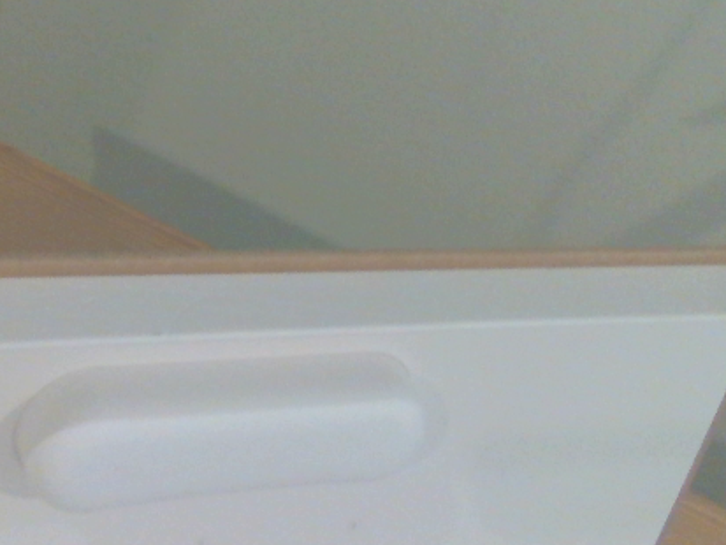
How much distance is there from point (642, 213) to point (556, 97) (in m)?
0.126

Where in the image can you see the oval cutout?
[225,426]

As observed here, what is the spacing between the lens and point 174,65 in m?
1.014

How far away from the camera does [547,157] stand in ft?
3.012

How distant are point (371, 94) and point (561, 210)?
195 millimetres

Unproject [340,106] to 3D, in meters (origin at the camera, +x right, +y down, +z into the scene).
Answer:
(-0.021, -0.152, 0.967)

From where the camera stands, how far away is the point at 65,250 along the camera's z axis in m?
0.623

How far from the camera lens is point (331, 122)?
38.65 inches

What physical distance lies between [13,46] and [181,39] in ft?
0.706

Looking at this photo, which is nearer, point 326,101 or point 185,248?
point 185,248

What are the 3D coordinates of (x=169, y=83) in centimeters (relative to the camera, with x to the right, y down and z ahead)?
(-19.0, -18.6, 103.0)

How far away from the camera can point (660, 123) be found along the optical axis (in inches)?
33.85

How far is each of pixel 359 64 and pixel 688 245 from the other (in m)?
0.318

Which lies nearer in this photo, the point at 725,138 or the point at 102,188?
the point at 725,138

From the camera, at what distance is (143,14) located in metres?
0.989

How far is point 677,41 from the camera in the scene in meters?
0.812

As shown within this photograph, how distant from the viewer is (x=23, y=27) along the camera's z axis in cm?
105.8
